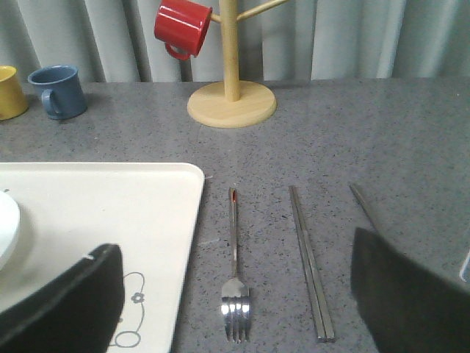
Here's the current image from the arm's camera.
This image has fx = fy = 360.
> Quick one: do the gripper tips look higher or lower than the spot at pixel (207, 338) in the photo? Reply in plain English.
The gripper tips are higher in the photo.
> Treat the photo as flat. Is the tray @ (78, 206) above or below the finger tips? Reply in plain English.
In the photo, the tray @ (78, 206) is above the finger tips.
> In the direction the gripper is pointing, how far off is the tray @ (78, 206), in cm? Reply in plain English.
28.4 cm forward.
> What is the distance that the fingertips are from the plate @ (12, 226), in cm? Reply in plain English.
36.7 cm in a straight line.
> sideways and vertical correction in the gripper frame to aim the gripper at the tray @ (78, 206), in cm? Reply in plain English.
The sideways and vertical offset from the gripper's axis to the tray @ (78, 206) is 18.5 cm to the left and 12.0 cm down.
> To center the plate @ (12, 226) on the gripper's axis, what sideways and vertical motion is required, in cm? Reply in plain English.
You'd move 24.2 cm to the left and 12.5 cm down.
